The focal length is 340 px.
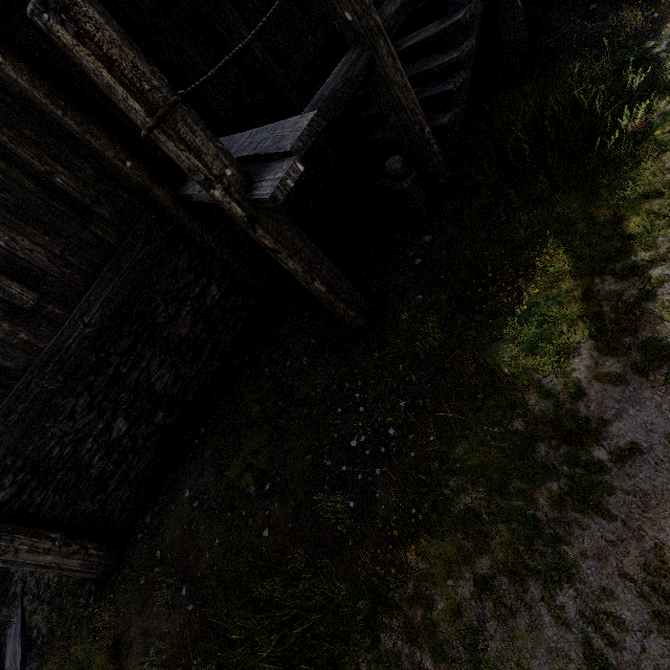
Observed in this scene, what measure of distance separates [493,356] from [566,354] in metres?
0.63

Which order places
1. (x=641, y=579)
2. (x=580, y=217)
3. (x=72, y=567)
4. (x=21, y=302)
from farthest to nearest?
1. (x=72, y=567)
2. (x=21, y=302)
3. (x=580, y=217)
4. (x=641, y=579)

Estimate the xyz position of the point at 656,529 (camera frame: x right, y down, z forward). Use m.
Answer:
(2.04, 1.23, 2.12)

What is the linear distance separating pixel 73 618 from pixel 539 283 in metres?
8.20

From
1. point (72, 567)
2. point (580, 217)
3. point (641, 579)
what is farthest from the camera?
point (72, 567)

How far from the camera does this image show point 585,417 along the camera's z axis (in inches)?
102

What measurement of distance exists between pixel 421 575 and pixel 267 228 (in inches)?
137

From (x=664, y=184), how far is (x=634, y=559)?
3160 mm

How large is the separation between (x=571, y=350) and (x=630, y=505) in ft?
3.98

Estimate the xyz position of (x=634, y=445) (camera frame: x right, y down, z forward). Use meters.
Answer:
(2.11, 0.78, 2.35)

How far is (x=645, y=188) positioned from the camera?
317cm

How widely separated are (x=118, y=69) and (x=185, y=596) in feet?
18.8

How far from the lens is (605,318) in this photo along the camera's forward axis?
2828 millimetres

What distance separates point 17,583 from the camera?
6.41 meters

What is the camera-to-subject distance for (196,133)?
2.84 m

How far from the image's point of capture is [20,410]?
433cm

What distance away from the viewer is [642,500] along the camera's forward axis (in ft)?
7.26

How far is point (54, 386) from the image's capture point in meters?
4.48

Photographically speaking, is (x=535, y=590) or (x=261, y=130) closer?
(x=535, y=590)

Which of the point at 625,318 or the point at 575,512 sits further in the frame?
the point at 625,318

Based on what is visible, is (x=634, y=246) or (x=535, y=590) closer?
(x=535, y=590)

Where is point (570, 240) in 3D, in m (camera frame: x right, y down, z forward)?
(2.42, -0.97, 3.45)

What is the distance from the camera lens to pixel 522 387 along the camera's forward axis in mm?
2955
